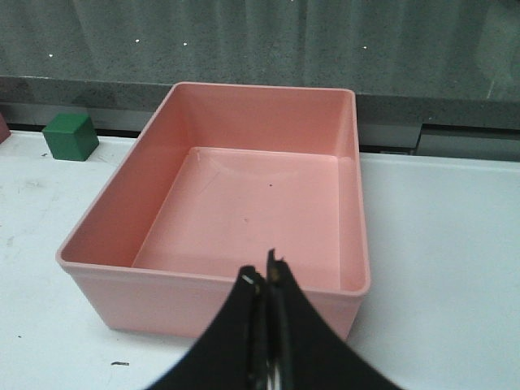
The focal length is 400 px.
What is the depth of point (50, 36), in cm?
70.5
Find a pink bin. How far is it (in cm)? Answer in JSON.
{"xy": [203, 285], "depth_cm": 30.0}
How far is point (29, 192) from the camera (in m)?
0.53
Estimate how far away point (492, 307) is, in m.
0.39
